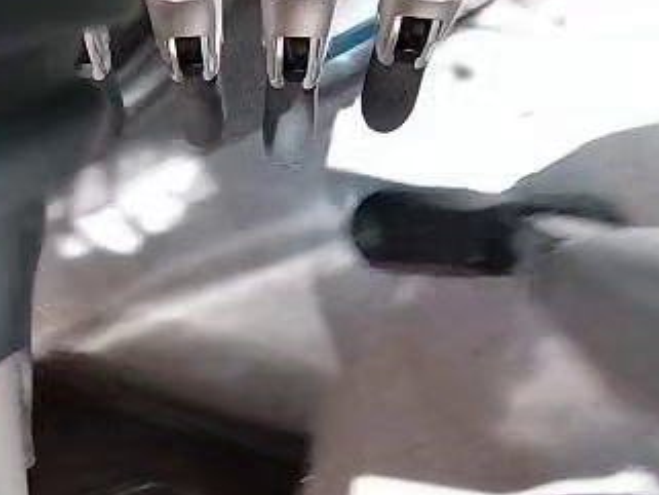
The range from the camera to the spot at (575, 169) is 60.7 cm.
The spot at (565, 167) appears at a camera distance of 60.6 cm.
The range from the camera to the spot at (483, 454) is 63.0 cm.
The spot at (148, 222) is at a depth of 58.5 cm.
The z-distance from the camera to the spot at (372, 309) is 61.2 cm.
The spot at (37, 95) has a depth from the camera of 5.9 cm.
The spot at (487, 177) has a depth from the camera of 60.2 cm.
